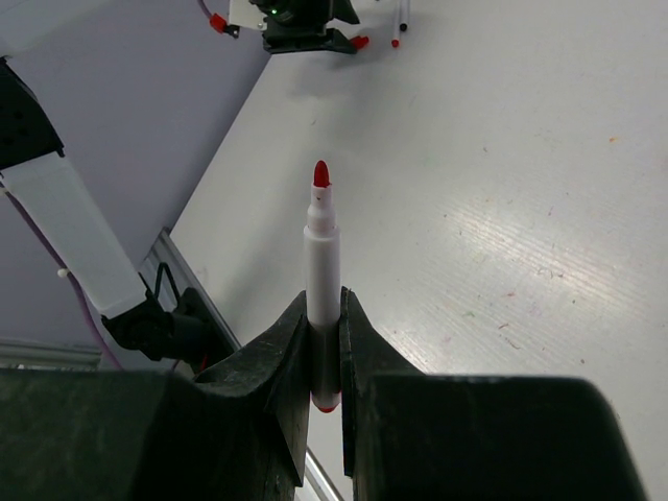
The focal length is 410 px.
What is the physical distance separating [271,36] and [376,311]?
375mm

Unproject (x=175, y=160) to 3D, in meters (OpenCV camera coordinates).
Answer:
(-0.308, -0.163, 0.754)

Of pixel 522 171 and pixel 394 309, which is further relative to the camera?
pixel 394 309

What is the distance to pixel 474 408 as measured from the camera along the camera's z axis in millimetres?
32

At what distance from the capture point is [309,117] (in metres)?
0.608

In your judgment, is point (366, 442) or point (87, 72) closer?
point (366, 442)

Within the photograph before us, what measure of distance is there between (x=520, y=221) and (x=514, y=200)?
2.2 cm

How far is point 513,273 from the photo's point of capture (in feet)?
1.160

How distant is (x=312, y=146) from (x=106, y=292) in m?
0.322

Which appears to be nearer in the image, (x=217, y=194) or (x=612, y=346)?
(x=612, y=346)

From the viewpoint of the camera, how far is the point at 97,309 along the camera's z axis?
466mm

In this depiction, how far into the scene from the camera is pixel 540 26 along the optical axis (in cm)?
40.7

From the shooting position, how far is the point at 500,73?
0.420m

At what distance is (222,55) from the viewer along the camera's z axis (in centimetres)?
71.7

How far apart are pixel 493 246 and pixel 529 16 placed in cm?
25.0

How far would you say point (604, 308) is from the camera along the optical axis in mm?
303

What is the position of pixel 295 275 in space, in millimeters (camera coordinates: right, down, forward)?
(-59, 34, 527)

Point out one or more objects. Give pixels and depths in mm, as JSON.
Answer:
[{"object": "white pen", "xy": [324, 251], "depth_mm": 98}]
